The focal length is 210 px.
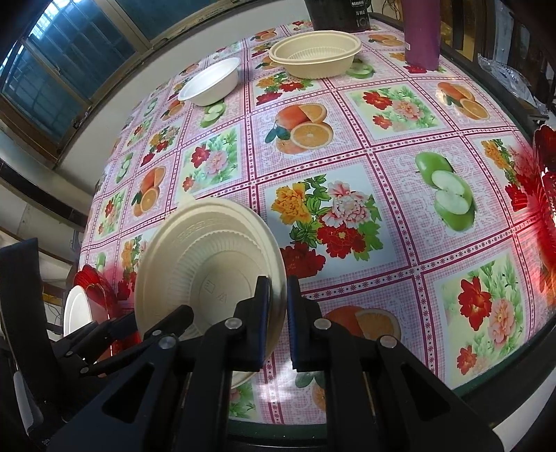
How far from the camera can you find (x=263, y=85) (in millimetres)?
292

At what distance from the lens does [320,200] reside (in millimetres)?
184

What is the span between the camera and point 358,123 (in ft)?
0.663

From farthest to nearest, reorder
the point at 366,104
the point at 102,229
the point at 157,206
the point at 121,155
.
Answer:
the point at 121,155 → the point at 102,229 → the point at 157,206 → the point at 366,104

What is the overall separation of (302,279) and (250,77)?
0.367 meters

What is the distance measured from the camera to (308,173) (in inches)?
7.83

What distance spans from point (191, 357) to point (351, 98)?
29.2cm

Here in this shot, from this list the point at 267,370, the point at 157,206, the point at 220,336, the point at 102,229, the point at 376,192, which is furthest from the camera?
the point at 102,229

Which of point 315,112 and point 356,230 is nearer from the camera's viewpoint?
point 356,230

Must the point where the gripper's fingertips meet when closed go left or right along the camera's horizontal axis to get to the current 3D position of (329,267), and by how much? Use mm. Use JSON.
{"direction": "right", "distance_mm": 40}

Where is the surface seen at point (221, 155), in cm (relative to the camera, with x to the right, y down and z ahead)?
(-6.9, -9.2, 25.3)

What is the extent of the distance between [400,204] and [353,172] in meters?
0.053

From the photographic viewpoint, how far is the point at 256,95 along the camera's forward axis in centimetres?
28.4

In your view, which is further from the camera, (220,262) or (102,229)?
(102,229)

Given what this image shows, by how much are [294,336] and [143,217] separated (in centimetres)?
28.6

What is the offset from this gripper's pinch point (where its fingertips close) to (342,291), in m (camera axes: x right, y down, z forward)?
(0.048, 0.009, 0.019)

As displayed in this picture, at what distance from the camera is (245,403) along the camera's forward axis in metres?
0.133

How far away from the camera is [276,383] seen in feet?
0.441

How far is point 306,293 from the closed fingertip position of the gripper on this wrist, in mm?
38

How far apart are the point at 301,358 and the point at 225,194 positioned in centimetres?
19.1

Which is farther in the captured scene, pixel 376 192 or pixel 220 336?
pixel 376 192

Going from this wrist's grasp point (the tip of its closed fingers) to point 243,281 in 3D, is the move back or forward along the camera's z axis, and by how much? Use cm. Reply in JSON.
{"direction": "forward", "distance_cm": 3.1}

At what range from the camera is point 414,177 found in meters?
0.160

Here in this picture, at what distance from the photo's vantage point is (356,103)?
216mm

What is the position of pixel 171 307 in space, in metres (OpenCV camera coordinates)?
(-0.088, 0.066, 0.157)

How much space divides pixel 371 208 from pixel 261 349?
143 millimetres

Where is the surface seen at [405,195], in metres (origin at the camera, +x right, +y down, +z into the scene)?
(0.110, -0.029, 0.158)
